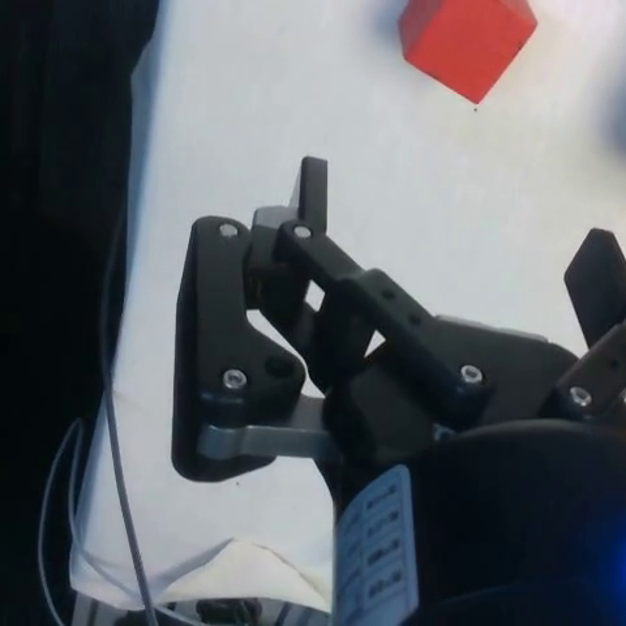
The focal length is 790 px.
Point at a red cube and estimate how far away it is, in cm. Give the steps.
Position in the image: (464, 39)
Endpoints: (402, 52), (518, 52)
Size in the image = 518 − 402 = 116 px
Actual size ≈ 5.8 cm
Depth = focal length × actual size ÷ size in the image = 790 × 5.8 ÷ 116 = 39.5 cm
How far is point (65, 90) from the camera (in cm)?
124.0
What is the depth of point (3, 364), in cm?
125.5
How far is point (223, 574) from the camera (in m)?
0.801
